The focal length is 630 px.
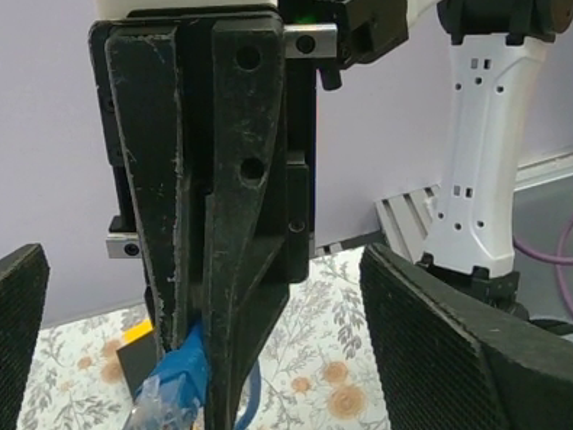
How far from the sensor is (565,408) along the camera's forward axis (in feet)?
0.229

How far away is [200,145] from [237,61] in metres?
0.027

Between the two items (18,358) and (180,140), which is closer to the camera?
(18,358)

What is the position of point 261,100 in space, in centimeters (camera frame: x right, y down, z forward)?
(-0.8, -3.3, 18.0)

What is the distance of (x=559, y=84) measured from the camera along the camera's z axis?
806mm

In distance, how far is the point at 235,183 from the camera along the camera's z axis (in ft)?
0.595

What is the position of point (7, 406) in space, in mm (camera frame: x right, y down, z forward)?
(-54, 37, 117)

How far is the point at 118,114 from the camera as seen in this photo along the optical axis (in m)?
0.181

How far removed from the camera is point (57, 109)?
2.531 feet

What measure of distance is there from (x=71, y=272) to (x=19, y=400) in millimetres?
842

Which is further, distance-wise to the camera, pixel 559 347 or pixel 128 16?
pixel 128 16

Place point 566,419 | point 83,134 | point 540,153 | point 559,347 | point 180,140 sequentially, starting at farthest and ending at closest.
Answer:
1. point 540,153
2. point 83,134
3. point 180,140
4. point 559,347
5. point 566,419

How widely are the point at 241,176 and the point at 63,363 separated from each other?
0.730 metres

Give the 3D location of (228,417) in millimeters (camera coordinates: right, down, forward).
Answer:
(-17, 57, 180)

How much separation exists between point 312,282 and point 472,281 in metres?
0.302

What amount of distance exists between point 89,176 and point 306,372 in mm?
389

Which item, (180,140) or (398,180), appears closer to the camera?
(180,140)

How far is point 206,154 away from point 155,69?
0.029 meters

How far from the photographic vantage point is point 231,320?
0.177 m

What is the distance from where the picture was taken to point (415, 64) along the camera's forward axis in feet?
2.601

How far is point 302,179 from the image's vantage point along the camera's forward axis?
21.5cm

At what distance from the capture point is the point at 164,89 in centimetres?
17.9

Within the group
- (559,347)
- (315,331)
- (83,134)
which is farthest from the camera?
(83,134)
